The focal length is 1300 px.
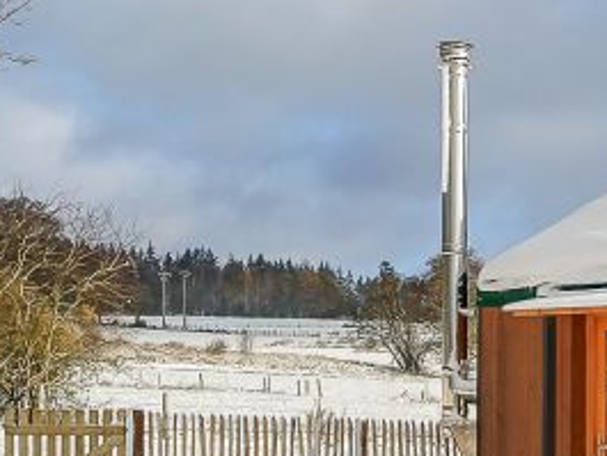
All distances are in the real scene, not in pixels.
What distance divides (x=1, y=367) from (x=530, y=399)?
11915 millimetres

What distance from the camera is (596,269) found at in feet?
28.8

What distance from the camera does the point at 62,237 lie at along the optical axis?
24.2 m

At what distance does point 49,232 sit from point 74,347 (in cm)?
397

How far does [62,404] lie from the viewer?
20793mm

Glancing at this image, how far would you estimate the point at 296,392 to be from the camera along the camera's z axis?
111ft

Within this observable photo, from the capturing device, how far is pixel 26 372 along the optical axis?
1951 centimetres

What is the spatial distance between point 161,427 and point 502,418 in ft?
16.4

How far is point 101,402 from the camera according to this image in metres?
28.2

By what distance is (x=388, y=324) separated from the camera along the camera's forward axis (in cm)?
4741

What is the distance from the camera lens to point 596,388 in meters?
9.25

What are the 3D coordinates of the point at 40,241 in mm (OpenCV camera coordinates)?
(-4750, 243, 23104)

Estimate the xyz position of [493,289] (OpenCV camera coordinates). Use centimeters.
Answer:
(139, 46, 964)

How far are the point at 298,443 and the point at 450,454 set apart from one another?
6.20 ft

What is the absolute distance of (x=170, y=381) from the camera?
36.8 m

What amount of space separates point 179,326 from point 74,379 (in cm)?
5746

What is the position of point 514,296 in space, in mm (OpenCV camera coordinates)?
(1494, 495, 9359)
